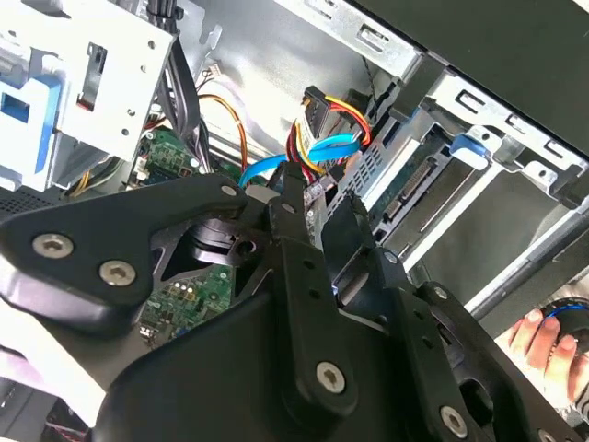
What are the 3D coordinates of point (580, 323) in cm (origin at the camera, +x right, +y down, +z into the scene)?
(30.5, 11.1, 38.2)

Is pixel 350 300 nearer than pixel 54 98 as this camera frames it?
Yes

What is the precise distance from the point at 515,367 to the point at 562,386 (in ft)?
1.33

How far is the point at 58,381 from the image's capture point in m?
0.06

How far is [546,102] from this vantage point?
13.9 cm

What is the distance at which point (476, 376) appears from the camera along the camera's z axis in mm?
95

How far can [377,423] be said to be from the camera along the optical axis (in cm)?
6.7

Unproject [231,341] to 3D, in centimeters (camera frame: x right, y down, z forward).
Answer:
(-1.1, 2.3, 6.8)

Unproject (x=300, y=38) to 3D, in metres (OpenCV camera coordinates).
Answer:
(0.006, -0.142, 0.285)

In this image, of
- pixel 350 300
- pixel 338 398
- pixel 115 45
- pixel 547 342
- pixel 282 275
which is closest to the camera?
pixel 338 398

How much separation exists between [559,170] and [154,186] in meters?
0.18

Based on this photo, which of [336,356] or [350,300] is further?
[350,300]

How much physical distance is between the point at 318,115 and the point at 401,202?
63 mm

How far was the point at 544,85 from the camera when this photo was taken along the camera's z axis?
0.444 feet

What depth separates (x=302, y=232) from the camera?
109 mm

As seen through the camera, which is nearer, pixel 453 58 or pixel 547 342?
pixel 453 58

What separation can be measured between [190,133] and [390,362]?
19.2cm

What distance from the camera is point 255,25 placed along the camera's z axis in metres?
0.28

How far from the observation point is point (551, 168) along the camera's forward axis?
6.61 inches

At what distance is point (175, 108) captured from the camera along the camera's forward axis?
0.21 m

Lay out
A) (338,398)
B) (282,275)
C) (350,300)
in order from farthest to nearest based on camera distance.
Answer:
(350,300), (282,275), (338,398)

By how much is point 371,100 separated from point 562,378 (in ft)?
1.20

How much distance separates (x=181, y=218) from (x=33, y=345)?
40mm
